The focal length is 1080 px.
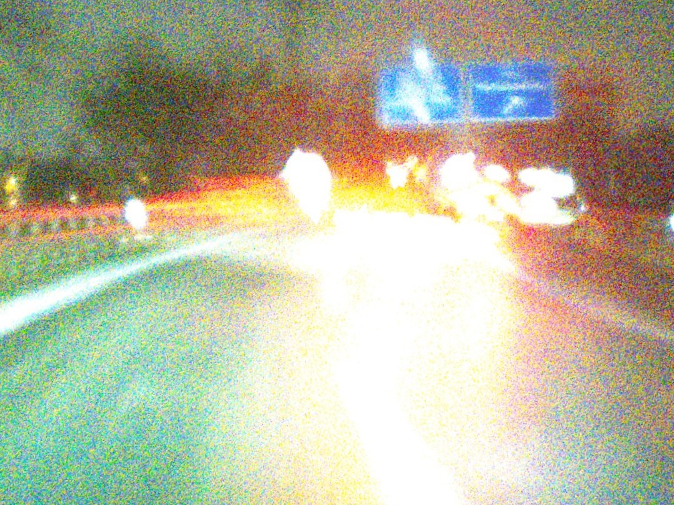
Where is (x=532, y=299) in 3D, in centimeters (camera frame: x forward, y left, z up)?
(1515, -267, -60)

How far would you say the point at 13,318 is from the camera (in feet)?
41.3

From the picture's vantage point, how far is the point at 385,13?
60238mm

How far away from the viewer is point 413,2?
60040 mm

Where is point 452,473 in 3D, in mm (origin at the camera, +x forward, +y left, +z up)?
(6266, -650, -1192)

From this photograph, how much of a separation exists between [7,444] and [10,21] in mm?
18458

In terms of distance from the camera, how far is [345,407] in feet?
26.2

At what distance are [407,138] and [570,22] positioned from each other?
34.8 ft

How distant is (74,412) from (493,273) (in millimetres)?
8565

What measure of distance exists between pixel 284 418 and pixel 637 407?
271 centimetres

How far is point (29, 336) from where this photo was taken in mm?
11143

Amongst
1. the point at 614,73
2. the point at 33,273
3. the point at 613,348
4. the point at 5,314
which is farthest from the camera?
the point at 614,73

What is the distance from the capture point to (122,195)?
26.0 meters

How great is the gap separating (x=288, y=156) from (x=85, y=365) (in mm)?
52782

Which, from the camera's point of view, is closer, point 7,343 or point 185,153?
point 7,343

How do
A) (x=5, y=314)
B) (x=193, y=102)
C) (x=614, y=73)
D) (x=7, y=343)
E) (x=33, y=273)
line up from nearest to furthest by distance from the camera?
(x=7, y=343), (x=5, y=314), (x=33, y=273), (x=193, y=102), (x=614, y=73)

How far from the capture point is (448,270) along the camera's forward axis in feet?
49.0

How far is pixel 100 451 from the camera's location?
6387 millimetres

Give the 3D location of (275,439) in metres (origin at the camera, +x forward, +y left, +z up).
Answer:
(6.89, 0.39, -1.13)

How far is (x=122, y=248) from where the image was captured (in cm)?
2588

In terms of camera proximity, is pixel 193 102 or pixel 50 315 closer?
pixel 50 315

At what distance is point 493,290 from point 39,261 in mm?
8493

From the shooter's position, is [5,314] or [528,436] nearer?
[528,436]
